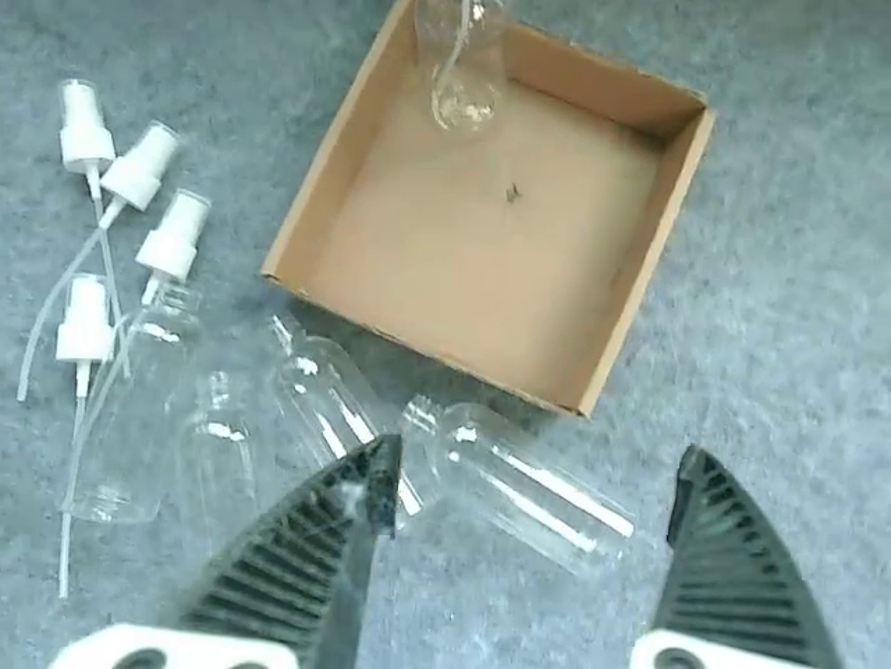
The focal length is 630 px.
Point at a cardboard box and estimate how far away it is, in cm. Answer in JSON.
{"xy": [499, 254], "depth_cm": 30.9}
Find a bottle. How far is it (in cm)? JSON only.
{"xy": [119, 470], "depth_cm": 29.7}
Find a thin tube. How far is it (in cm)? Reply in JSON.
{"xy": [91, 243], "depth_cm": 31.1}
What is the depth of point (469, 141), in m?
0.316
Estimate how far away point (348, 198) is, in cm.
31.2
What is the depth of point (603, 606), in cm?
29.0
